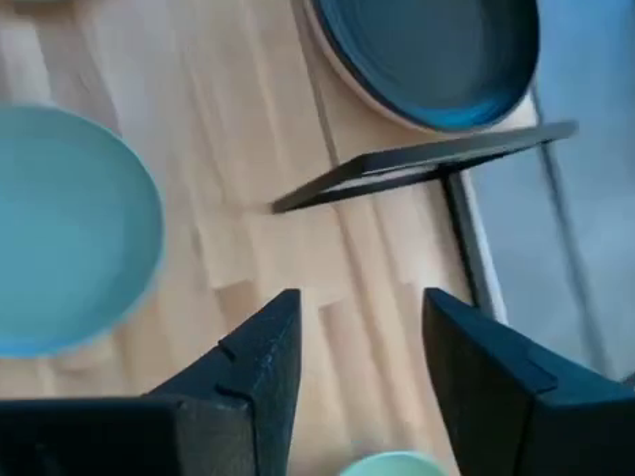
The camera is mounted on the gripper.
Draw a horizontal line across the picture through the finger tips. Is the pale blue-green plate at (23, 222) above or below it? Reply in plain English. In the picture, the pale blue-green plate at (23, 222) is above the finger tips.
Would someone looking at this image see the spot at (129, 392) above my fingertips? No.
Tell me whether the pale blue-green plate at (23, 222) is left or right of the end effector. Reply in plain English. Left!
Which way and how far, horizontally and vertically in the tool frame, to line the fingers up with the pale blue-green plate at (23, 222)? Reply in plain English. You'd move 0.242 meters left and 0.055 meters down.
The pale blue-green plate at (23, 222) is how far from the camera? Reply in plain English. It's 0.334 meters away.
